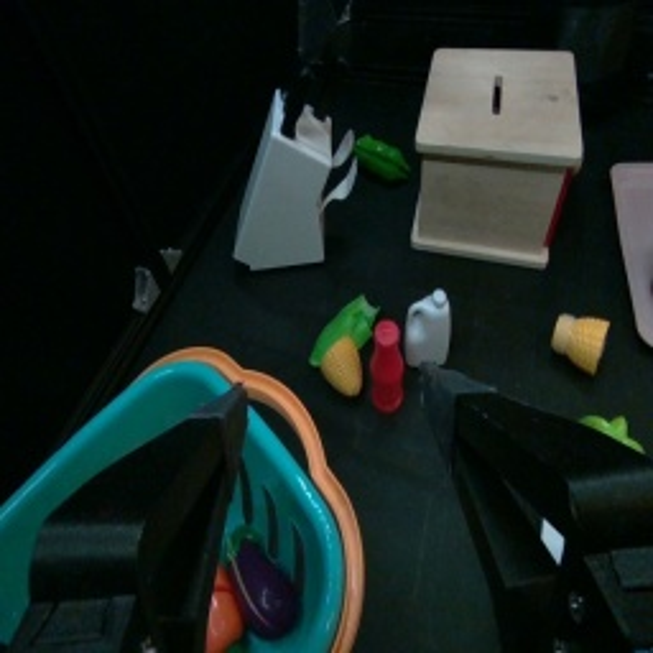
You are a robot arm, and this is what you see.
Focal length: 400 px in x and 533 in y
> Range to the teal basket @ [103, 434]? Roughly is fine.
22 centimetres
> Is the distance from the camera to point [248, 113] greater than the distance to point [14, 212]? Answer yes or no.
Yes
> Could you estimate how far point [524, 355] is from the camera? Roughly is fine.
35 centimetres
